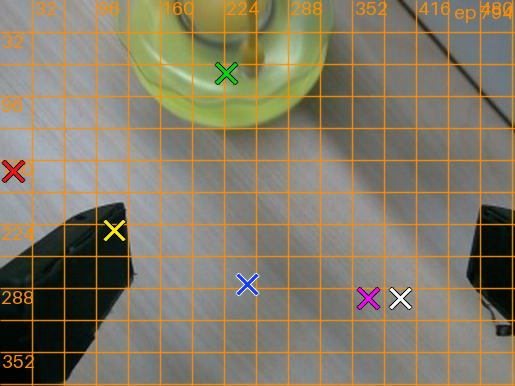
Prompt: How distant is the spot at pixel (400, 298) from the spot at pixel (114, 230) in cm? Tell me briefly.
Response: My estimate is 15.2 cm.

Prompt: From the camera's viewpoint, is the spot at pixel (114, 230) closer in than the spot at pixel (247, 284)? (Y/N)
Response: Y

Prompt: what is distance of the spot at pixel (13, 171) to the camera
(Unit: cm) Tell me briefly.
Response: Its depth is about 18.3 cm.

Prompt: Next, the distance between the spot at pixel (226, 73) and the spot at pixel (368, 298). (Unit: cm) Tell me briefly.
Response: It's about 13.1 cm.

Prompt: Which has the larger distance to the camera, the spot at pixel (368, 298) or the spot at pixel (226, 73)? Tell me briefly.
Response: The spot at pixel (368, 298) is further away.

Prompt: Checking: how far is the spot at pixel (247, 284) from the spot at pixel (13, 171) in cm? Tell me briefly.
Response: Best guess: 13.4 cm.

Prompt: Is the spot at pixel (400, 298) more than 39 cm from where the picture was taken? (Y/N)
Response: N

